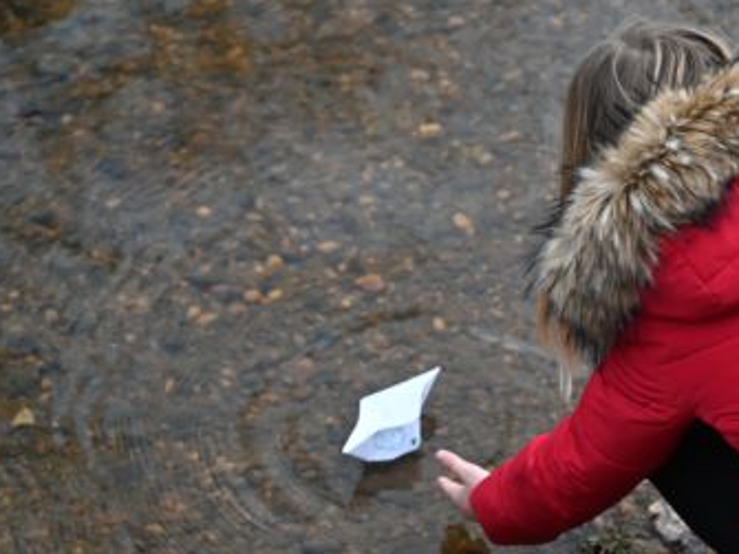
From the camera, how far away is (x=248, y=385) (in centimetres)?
394

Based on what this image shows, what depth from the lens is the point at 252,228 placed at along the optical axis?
428 centimetres

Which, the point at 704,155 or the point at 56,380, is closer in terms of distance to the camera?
the point at 704,155

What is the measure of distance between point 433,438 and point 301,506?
33cm

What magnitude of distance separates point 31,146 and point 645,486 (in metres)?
1.82

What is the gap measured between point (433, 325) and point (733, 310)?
1484 millimetres

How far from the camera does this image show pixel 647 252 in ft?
8.49

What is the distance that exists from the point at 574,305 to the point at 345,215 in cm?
165

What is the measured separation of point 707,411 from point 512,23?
227 centimetres

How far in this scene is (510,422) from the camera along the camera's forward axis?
3.81 meters

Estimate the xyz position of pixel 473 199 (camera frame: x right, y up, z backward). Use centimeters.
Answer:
(25, 19, -429)

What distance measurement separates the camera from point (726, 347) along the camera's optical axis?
2621mm

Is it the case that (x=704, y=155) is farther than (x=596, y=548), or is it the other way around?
(x=596, y=548)

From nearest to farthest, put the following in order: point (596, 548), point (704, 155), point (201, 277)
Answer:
1. point (704, 155)
2. point (596, 548)
3. point (201, 277)

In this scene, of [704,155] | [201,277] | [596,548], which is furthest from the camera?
[201,277]

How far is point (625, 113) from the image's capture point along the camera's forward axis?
8.90 ft

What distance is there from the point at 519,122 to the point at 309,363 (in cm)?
93

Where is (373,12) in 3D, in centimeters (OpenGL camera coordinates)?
(1, 72, -484)

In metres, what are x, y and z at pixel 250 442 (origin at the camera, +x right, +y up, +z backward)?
(-0.25, -0.35, -3.83)

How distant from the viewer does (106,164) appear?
4.48 meters

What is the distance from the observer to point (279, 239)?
13.9 ft

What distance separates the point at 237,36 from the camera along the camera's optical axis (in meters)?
4.79

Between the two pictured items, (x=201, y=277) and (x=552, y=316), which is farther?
(x=201, y=277)
